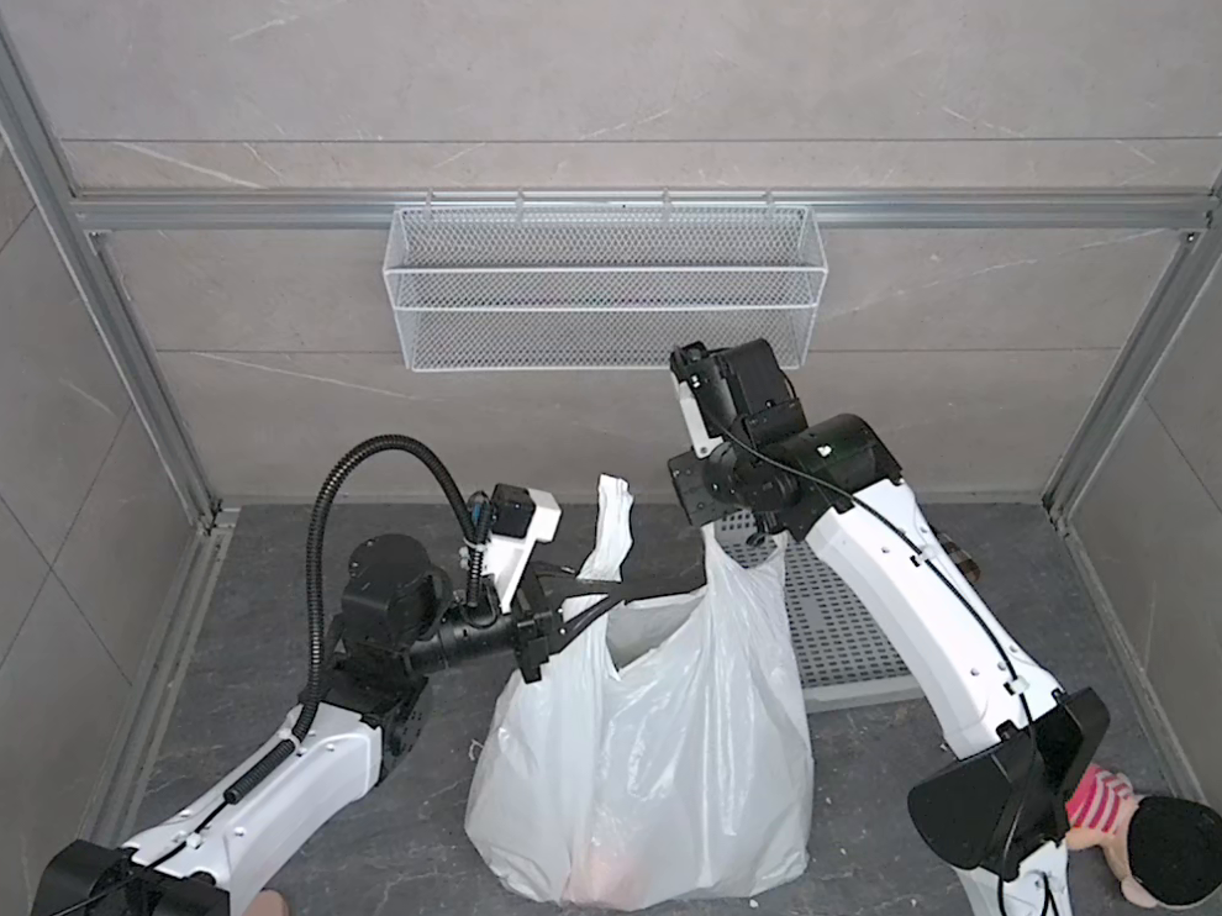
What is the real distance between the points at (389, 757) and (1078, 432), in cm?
100.6
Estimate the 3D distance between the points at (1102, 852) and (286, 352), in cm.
105.1
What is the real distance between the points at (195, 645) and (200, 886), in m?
0.709
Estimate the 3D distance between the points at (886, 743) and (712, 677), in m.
0.289
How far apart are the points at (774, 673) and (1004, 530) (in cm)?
55.8
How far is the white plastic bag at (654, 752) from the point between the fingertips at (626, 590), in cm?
17.1
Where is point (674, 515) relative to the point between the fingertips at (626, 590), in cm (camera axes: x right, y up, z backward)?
4.4, 6.5, -5.0
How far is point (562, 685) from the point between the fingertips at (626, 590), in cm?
9.9
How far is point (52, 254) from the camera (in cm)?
94.1
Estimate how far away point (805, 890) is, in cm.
89.2
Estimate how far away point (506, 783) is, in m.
0.783
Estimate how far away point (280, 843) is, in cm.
52.4
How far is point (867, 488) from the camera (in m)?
0.597
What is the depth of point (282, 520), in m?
1.223
